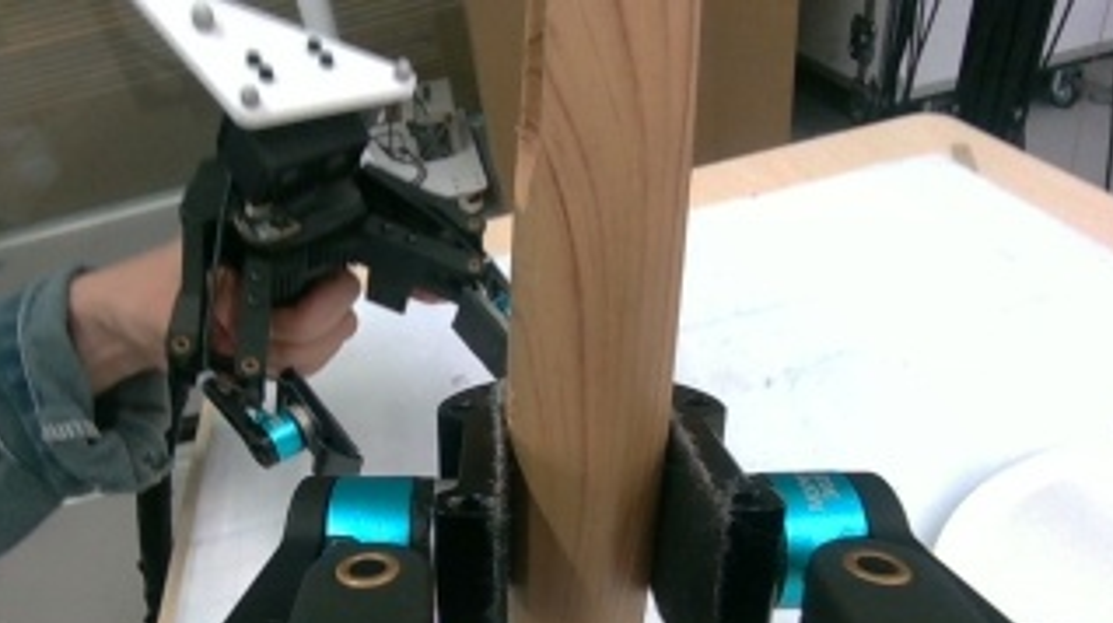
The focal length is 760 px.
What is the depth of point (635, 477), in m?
0.092
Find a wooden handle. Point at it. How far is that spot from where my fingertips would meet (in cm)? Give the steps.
Where the fingertips would meet: pixel (557, 462), depth ≈ 11.2 cm
Wooden handle: pixel (607, 96), depth ≈ 7.4 cm
Forward = object depth − fingertip depth = 7.4 − 11.2 = -3.8 cm
Right of the fingertips ≈ 0.2 cm
Down from the fingertips ≈ -3.8 cm
Total distance = √(forward² + right² + down²) = √((-3.8)² + 0.2² + (-3.8)²) = 5.4 cm
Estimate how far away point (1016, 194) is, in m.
0.489
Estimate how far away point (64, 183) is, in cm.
245.3
